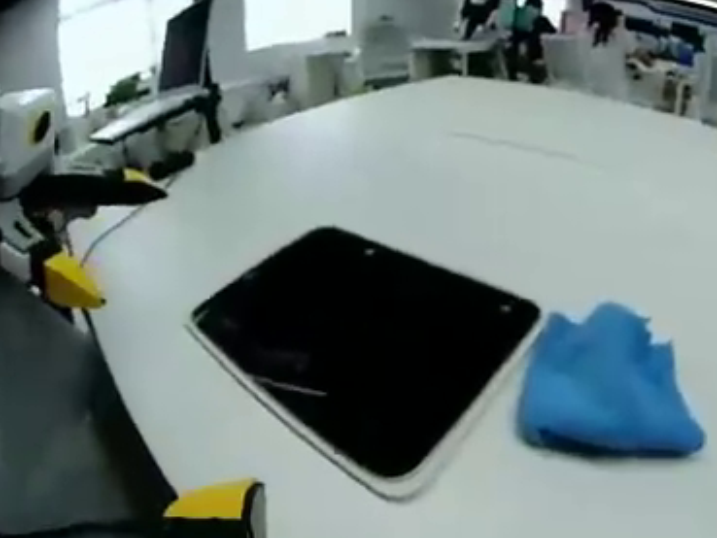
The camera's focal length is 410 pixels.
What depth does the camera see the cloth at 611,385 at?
6.5 in.

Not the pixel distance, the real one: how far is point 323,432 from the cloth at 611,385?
5.9 in.

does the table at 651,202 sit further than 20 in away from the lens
Nope.

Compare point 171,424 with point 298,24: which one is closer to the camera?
Point 171,424.

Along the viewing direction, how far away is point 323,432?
8.0 in.

